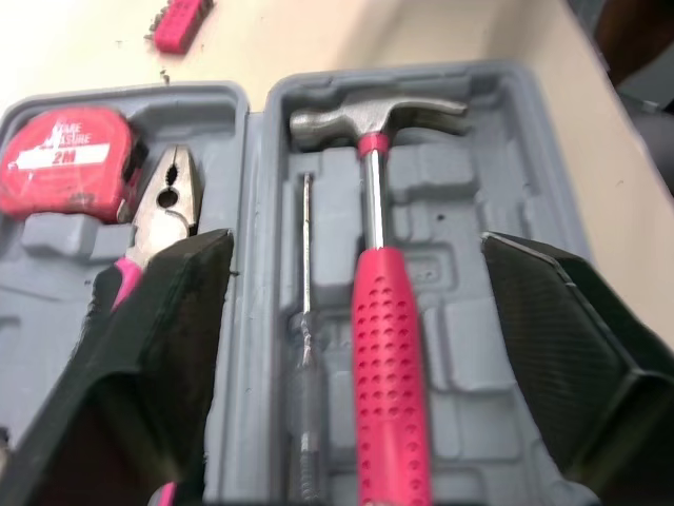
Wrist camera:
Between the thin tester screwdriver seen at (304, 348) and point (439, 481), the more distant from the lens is the thin tester screwdriver seen at (304, 348).
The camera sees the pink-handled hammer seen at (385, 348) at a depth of 0.135 metres.
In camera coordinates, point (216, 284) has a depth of 0.083 metres.
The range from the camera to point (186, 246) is 0.082 metres.
